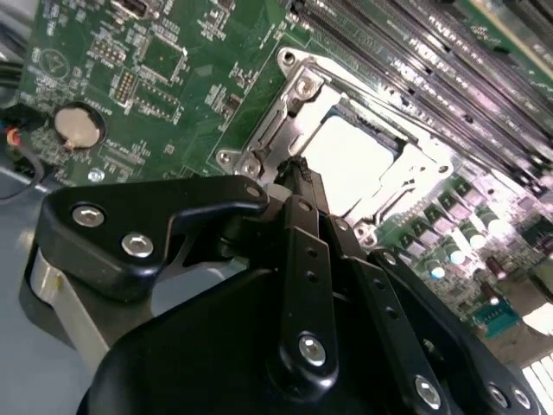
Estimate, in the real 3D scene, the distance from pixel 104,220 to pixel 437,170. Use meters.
Approximately 0.157 metres

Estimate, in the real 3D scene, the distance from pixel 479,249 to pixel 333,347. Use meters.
Approximately 0.173 metres

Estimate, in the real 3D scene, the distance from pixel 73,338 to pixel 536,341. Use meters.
Approximately 0.245 metres

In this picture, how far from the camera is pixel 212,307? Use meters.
Approximately 0.073 metres

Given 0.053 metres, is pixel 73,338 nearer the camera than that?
No

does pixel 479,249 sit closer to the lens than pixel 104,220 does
No

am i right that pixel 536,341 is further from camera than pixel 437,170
Yes

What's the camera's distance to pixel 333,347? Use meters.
Approximately 0.067 metres

